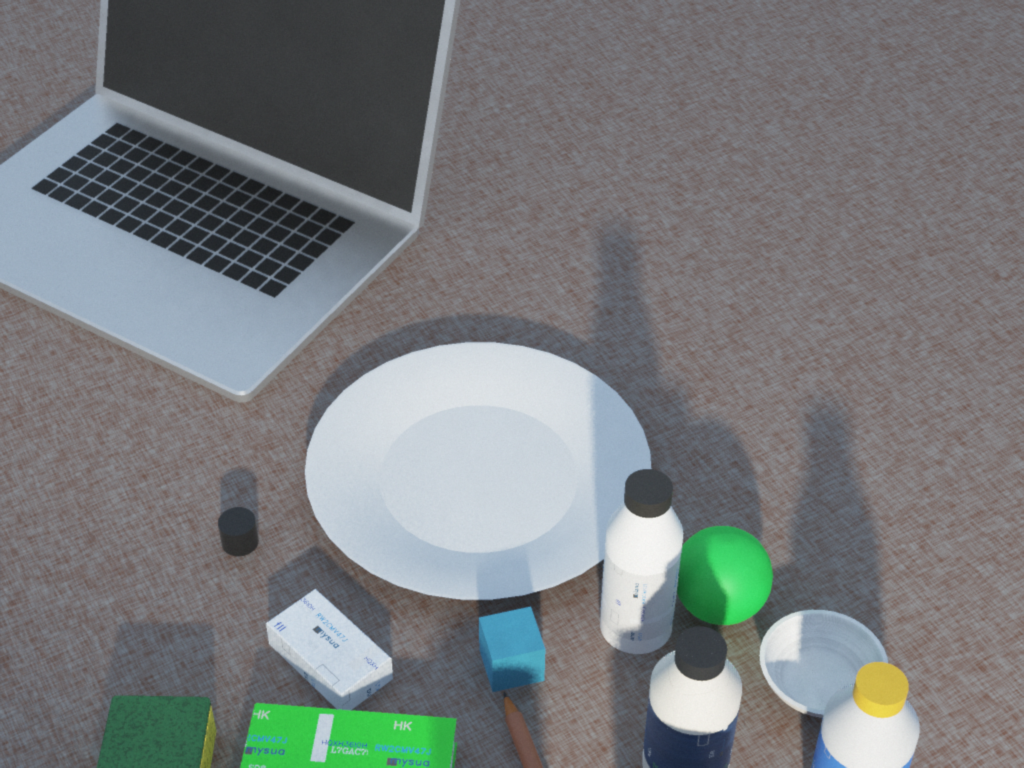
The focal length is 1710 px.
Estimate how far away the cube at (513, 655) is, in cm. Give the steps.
Actual size ≈ 4.9 cm
Edges: (504, 612), (520, 685)
Size in the image = √((520 − 504)² + (685 − 612)²) = 75 px
Distance from the camera = focal length × actual size ÷ size in the image = 1710 × 4.9 ÷ 75 = 111.7 cm
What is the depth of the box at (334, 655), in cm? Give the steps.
Actual size ≈ 8.2 cm
Edges: (286, 609), (373, 692)
Size in the image = √((373 − 286)² + (692 − 609)²) = 120 px
Distance from the camera = focal length × actual size ÷ size in the image = 1710 × 8.2 ÷ 120 = 116.8 cm
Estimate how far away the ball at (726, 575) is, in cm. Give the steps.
Actual size ≈ 6.1 cm
Edges: (679, 570), (771, 581)
Size in the image = √((771 − 679)² + (581 − 570)²) = 93 px
Distance from the camera = focal length × actual size ÷ size in the image = 1710 × 6.1 ÷ 93 = 112.2 cm
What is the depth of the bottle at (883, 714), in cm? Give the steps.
Actual size ≈ 5.3 cm
Edges: (824, 714), (916, 714)
Size in the image = 916 − 824 = 92 px
Distance from the camera = focal length × actual size ÷ size in the image = 1710 × 5.3 ÷ 92 = 98.5 cm
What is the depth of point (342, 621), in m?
1.137
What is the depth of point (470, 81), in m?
1.613
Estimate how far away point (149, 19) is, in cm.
151.3
